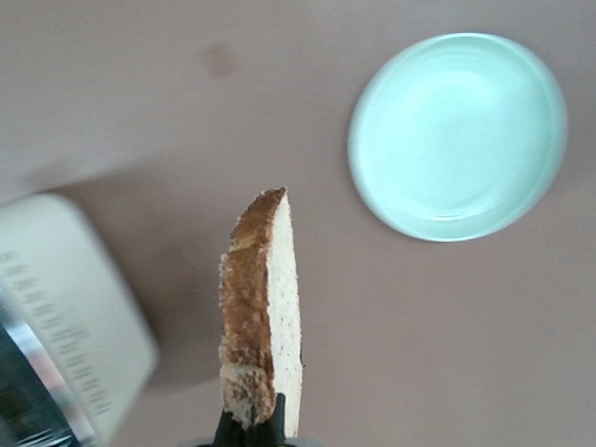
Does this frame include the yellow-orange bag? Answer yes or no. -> no
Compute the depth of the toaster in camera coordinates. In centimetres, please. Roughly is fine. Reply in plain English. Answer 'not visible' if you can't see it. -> Roughly 36 centimeters.
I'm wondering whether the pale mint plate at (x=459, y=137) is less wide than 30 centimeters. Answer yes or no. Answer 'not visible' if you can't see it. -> yes
